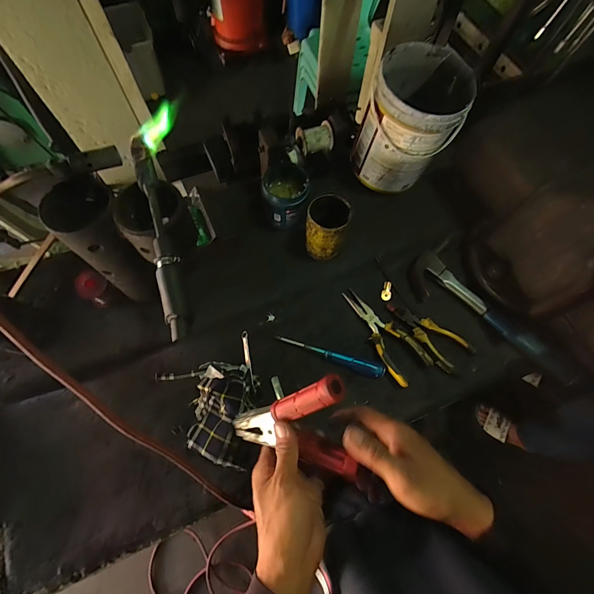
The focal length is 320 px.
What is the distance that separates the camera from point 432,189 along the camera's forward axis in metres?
0.718

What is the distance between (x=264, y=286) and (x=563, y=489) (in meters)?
2.063

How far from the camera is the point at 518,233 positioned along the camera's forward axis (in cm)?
56.9

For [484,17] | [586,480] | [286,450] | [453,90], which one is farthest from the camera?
[586,480]

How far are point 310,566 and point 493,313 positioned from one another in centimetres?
51.5

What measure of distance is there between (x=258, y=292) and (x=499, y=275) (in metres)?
0.455

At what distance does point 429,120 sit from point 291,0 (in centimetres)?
239.4

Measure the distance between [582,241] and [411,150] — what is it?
306 millimetres

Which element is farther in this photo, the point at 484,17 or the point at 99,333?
the point at 484,17

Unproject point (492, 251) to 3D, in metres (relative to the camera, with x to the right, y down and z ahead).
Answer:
(0.377, -0.088, 0.613)

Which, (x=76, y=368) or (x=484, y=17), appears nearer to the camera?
(x=76, y=368)

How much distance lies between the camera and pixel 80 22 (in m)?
0.466

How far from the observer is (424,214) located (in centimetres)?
68.6

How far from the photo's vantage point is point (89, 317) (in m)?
0.594

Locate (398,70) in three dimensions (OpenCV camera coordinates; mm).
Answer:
(197, -440, 617)

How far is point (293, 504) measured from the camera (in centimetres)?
30.3

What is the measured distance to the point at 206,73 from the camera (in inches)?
88.54

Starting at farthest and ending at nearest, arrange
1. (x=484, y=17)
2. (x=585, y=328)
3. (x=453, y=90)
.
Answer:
(x=484, y=17) → (x=453, y=90) → (x=585, y=328)

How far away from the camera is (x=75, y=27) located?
0.469 metres

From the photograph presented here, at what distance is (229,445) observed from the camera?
1.604 feet

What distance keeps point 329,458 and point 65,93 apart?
2.308ft

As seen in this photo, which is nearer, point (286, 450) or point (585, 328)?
point (286, 450)

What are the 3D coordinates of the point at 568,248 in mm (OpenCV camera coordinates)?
(410, -74, 479)
